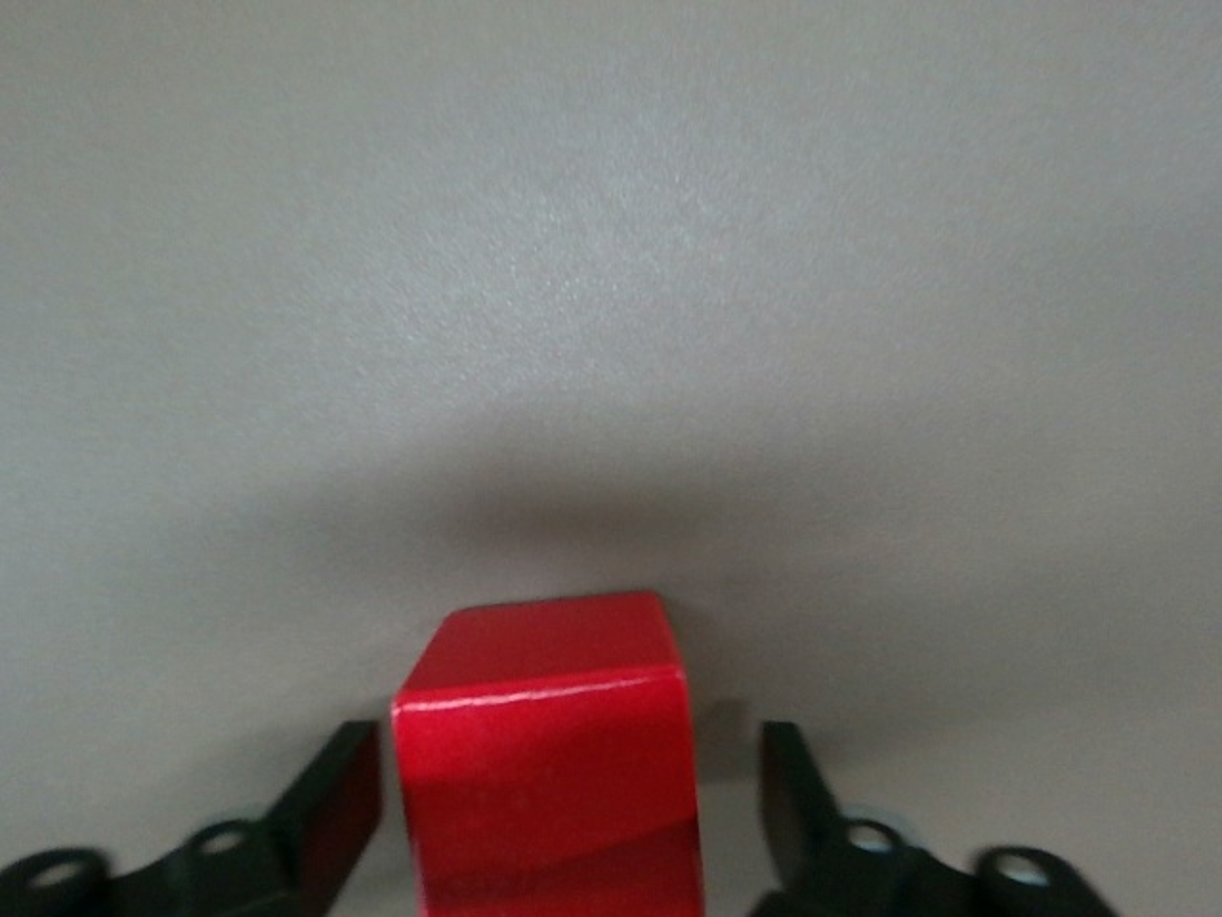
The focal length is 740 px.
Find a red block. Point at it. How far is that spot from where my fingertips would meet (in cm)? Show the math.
Where the fingertips would meet: pixel (570, 747), depth ≈ 16.4 cm
Red block: pixel (541, 711), depth ≈ 12.0 cm
Forward = object depth - fingertip depth = 12.0 - 16.4 = -4.4 cm
Right of the fingertips ≈ -0.2 cm
Down from the fingertips ≈ -2.3 cm
Total distance = √(forward² + right² + down²) = √((-4.4)² + (-0.2)² + (-2.3)²) = 5.0 cm
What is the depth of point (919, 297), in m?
0.166
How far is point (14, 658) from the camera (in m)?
0.166
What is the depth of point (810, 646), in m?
0.173
